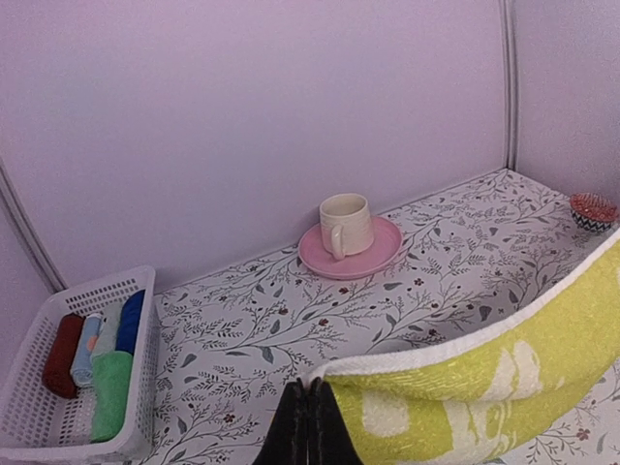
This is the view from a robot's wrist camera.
> Depth check: is the spot at pixel (x=300, y=224) in front of the plain bright green towel @ (x=111, y=388) from the camera's point of view? Answer yes or no.
No.
> Is the distance from the camera to the spot at pixel (x=198, y=99) greater than the distance to the spot at pixel (x=510, y=313)? Answer yes or no.
Yes.
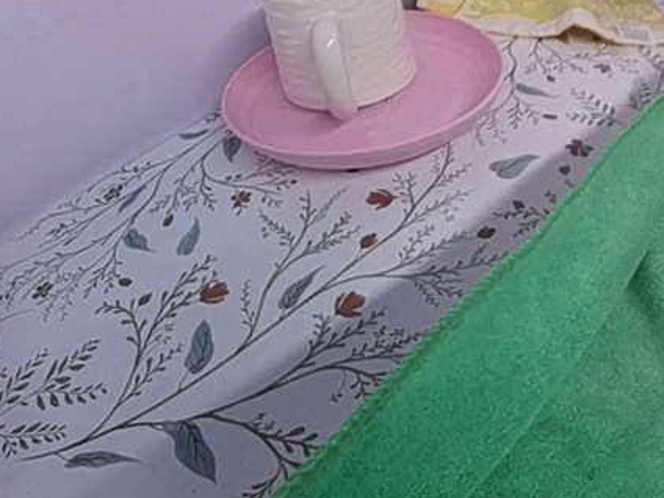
> Depth check: is the spot at pixel (x=335, y=368) in front of the saucer @ (x=453, y=79) from the camera's point of view? Answer yes or no.
Yes.
> Is the distance from the camera to the spot at pixel (x=90, y=422) greater than the distance to the spot at pixel (x=517, y=79)? Answer yes or no.
No.
